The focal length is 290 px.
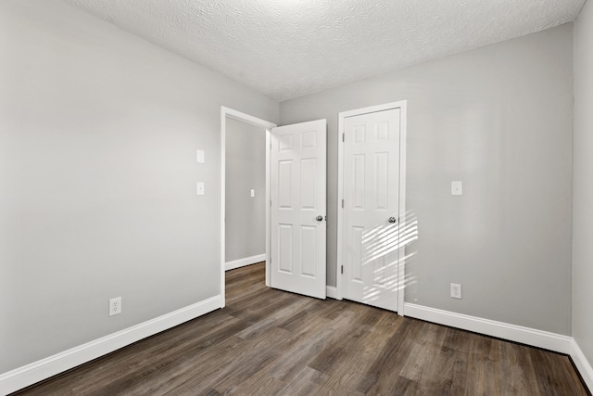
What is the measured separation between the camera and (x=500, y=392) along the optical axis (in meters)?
1.74

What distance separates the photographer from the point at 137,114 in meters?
2.34

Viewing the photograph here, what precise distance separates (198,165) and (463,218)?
2.50 m

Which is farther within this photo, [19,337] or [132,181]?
[132,181]

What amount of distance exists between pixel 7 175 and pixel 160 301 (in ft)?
4.64

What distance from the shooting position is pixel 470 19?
210 centimetres

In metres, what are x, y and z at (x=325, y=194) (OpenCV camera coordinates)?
(0.34, -0.04, 3.34)

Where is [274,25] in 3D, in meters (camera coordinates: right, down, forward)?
(-0.16, -1.30, 2.18)

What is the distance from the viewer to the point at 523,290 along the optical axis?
2305 mm

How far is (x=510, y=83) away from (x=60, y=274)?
365 centimetres

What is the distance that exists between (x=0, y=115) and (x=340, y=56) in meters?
2.47

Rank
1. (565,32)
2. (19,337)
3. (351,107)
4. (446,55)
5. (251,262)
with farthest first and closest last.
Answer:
(251,262) > (351,107) > (446,55) > (565,32) > (19,337)

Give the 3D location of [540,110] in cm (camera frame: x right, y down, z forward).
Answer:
(190, -68, 224)

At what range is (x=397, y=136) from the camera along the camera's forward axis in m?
2.90

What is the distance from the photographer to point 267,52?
258cm

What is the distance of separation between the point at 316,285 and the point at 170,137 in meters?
2.20

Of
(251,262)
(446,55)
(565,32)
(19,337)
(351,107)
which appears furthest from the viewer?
(251,262)

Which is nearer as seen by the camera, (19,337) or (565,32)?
(19,337)

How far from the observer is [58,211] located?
1.90m

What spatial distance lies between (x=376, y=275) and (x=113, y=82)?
9.60 ft

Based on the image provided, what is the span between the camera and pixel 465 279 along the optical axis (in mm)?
2545

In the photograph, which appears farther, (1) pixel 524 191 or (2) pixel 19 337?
(1) pixel 524 191

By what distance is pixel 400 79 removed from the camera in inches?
114
